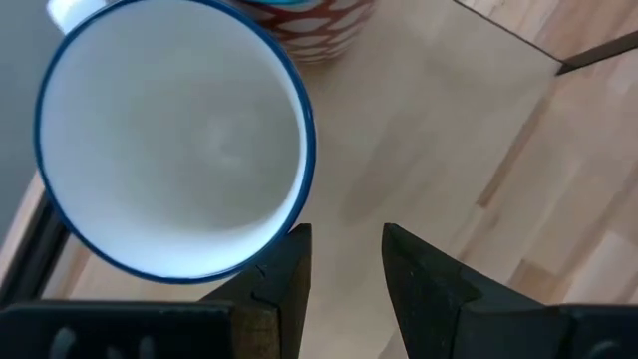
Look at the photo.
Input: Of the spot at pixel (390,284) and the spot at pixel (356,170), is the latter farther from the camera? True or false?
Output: true
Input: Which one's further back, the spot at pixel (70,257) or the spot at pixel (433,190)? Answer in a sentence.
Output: The spot at pixel (70,257) is the farther one.
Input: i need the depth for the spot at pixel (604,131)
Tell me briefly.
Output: Estimated at 23.5cm.
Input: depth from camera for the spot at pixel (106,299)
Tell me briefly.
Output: Roughly 20.9cm.
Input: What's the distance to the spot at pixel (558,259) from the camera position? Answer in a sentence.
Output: That's 24.4cm.
